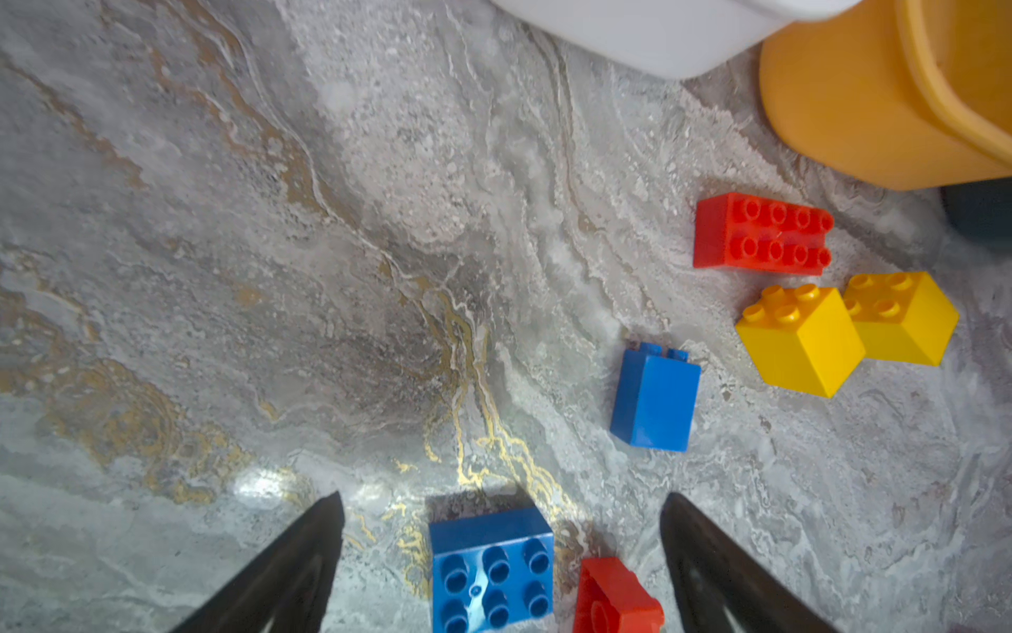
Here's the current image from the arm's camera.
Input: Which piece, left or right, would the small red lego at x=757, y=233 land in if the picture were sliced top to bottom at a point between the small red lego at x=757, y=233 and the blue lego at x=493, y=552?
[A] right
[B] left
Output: [A] right
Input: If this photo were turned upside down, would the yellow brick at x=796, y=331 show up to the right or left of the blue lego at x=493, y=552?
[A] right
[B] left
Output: [B] left
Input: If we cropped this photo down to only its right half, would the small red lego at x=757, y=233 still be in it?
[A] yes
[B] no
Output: [A] yes
